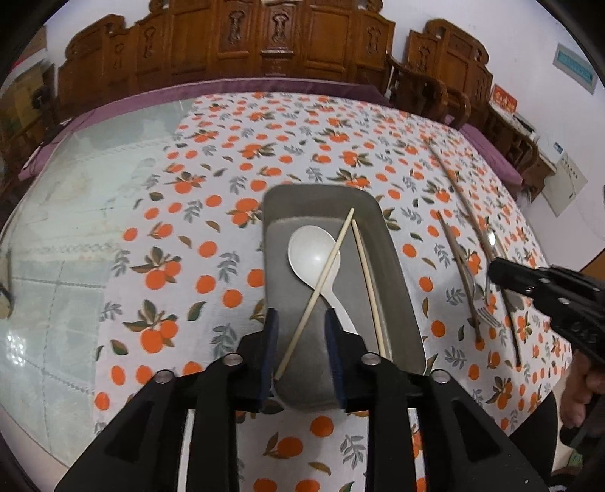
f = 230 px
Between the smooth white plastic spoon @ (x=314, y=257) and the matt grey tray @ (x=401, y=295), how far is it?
Approximately 9.1 centimeters
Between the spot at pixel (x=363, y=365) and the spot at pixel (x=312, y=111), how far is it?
Approximately 53.5 centimeters
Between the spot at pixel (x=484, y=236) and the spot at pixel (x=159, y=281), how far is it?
Approximately 49.1 centimeters
